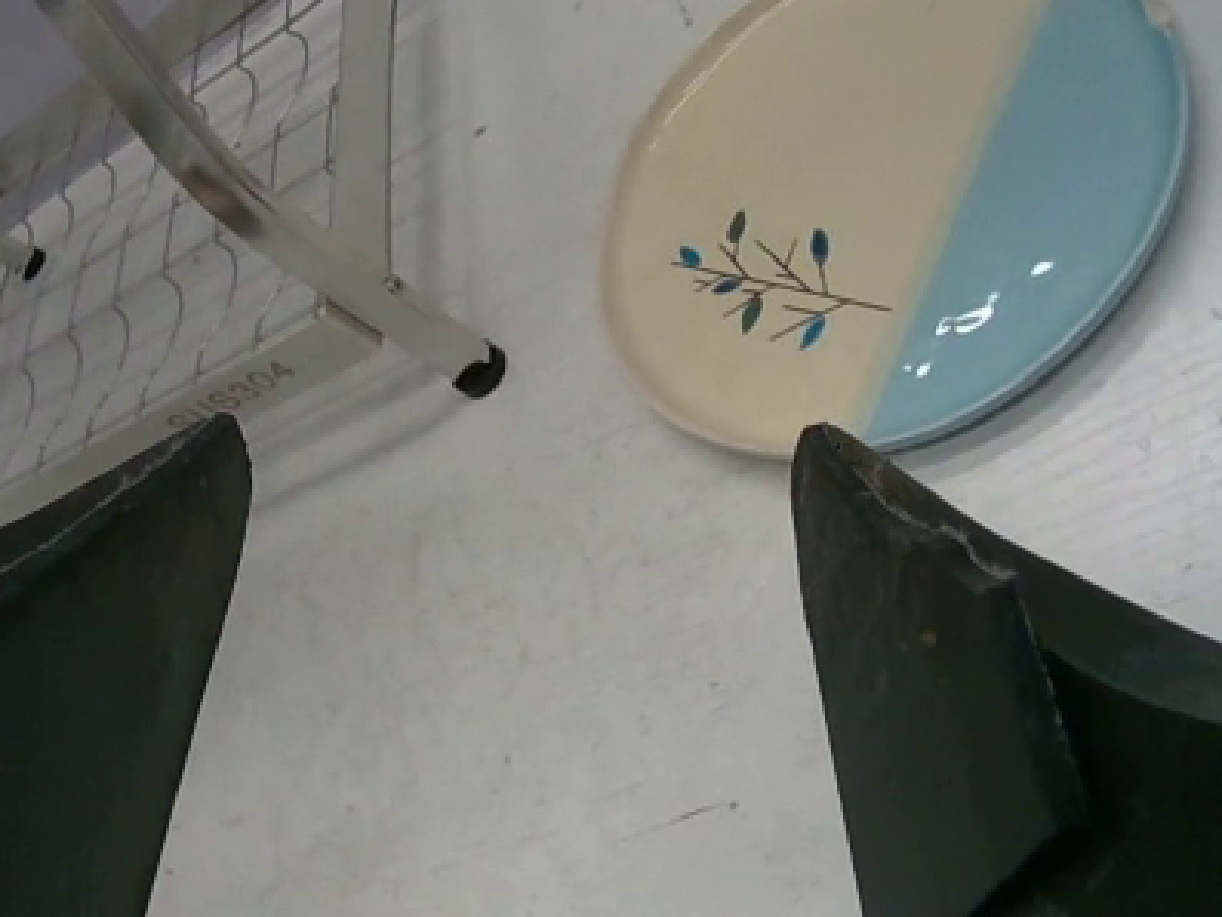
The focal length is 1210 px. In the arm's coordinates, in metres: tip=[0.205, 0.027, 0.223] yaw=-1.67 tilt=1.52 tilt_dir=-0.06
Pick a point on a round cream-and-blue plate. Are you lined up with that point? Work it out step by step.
Round cream-and-blue plate: pixel (897, 186)
Where the gripper would land if lowered vertically: (1078, 799)
Gap right in the picture ≈ -0.010 m
Gap up in the picture ≈ 0.190 m
Picture right, in the arm's axes = (cos(yaw), sin(yaw)) = (cos(-1.67), sin(-1.67)) = (-0.099, -0.995)
Picture up, in the arm's axes = (-sin(yaw), cos(yaw)) = (0.995, -0.099)
Move = gap right * picture right + gap up * picture up = -0.010 * (-0.099, -0.995) + 0.190 * (0.995, -0.099) = (0.190, -0.009) m
Target = tip + move = (0.205, 0.027) + (0.190, -0.009) = (0.395, 0.018) m
Distance to move = sqrt(0.190^2 + (-0.009)^2) = 0.190 m
Lined up (within 0.02 m)? 0.190 >= 0.02, so no
